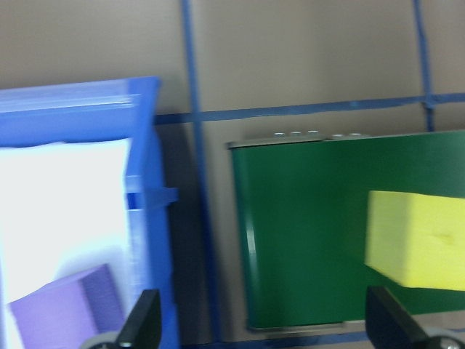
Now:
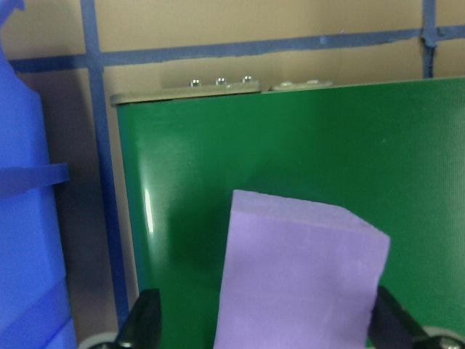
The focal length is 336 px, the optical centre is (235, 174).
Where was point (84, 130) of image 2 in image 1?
[187, 165]
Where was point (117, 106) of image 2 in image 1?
[232, 149]
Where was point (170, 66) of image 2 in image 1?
[248, 121]
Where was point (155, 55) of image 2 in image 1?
[238, 114]
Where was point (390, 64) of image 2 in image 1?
[402, 120]
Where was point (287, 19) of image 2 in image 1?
[329, 90]
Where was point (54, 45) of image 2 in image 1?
[170, 107]
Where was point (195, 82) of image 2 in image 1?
[265, 132]
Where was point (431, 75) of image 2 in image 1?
[431, 128]
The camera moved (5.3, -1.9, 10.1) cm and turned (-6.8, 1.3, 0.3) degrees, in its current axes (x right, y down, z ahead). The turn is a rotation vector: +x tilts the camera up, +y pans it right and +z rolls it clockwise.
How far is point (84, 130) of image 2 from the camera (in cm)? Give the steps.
In image 1: (187, 165)
Lens distortion: small
Corrected for the turn = (187, 165) rotated by (6.8, -1.3, -0.3) degrees = (178, 125)
Shift in x = 178 - 84 = 94 px
Pixels from centre = 178 - 235 = -57 px
Depth = (focal length × move right - pixels from centre × move ahead) / shift = (336 × 5.3 - (-57) × 10.1) / 94 = (1780.8 - (-575.7)) / 94 = 2356.5 / 94 = 25.1 cm
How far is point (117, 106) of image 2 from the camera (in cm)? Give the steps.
In image 1: (232, 149)
Lens distortion: small
Corrected for the turn = (232, 149) rotated by (6.8, -1.3, -0.3) degrees = (224, 108)
Shift in x = 224 - 117 = 107 px
Pixels from centre = 224 - 235 = -11 px
Depth = (focal length × move right - pixels from centre × move ahead) / shift = (336 × 5.3 - (-11) × 10.1) / 107 = (1780.8 - (-111.1)) / 107 = 1891.9 / 107 = 17.7 cm
